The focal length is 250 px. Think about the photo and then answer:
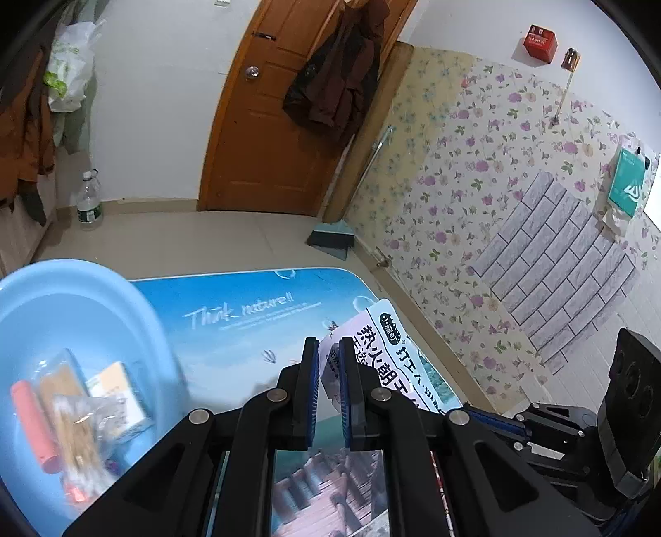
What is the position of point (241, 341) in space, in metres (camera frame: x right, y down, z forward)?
(-0.102, 0.072, 0.276)

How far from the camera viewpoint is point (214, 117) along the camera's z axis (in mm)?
1074

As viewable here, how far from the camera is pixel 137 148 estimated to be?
94.4 cm

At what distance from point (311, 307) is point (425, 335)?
3.652ft

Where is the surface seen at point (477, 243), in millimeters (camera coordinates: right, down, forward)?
(697, -171, 1044)

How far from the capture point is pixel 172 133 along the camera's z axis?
1008 mm

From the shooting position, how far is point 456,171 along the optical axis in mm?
1083

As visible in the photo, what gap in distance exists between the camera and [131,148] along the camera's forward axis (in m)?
0.917

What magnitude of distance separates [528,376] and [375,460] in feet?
3.537

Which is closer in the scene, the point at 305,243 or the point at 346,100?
the point at 346,100

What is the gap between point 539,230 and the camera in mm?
785

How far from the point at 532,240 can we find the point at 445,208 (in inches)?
18.92

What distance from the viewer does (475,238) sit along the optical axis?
1.049 metres

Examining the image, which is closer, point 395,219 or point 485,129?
point 485,129

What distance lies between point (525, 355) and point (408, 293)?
74.2 centimetres

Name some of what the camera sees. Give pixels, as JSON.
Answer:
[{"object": "blue basin", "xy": [74, 298]}]

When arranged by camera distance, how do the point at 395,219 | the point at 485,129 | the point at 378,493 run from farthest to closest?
1. the point at 395,219
2. the point at 485,129
3. the point at 378,493

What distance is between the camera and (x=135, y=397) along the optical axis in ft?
0.485
